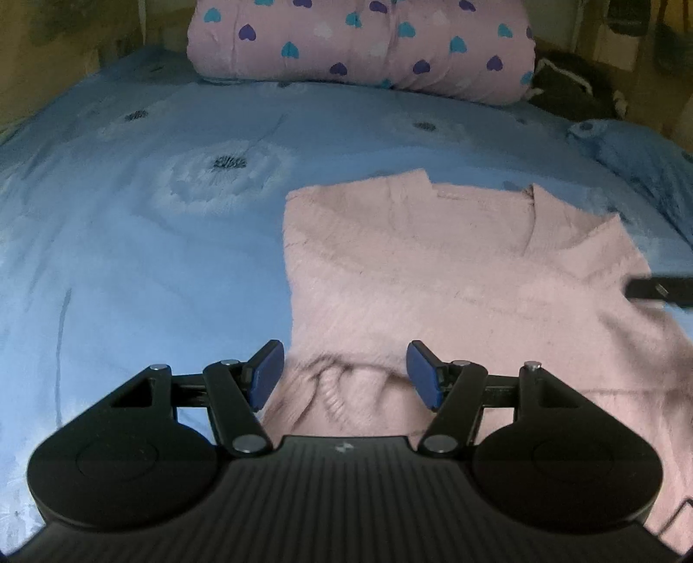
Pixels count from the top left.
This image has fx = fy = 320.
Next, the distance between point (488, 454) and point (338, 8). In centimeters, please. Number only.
76.8
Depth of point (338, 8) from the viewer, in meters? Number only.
0.523
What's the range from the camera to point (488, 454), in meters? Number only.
0.054
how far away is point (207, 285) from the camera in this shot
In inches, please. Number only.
9.3
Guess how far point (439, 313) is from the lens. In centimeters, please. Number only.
20.6
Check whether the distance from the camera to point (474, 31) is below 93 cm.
yes
